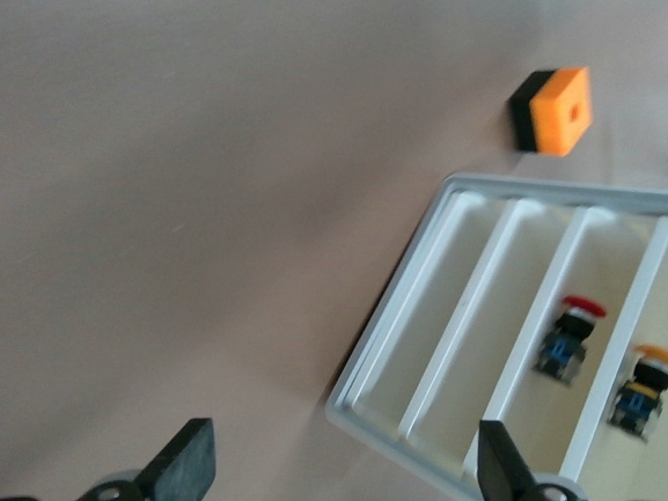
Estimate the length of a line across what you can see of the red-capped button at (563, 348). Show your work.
True size ≈ 7.6 cm
Endpoints: (550, 376), (587, 301)
Size in the image = √((587 − 550)² + (376 − 301)²) = 84 px
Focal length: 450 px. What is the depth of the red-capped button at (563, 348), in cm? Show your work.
Distance = focal length × true size ÷ size in the image = 450 × 7.6 ÷ 84 = 40.7 cm
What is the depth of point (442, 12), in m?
0.428
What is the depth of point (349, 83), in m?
0.372
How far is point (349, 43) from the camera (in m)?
0.362
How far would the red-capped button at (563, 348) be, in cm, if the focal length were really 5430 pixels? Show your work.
Distance = focal length × true size ÷ size in the image = 5430 × 7.6 ÷ 84 = 491.3 cm
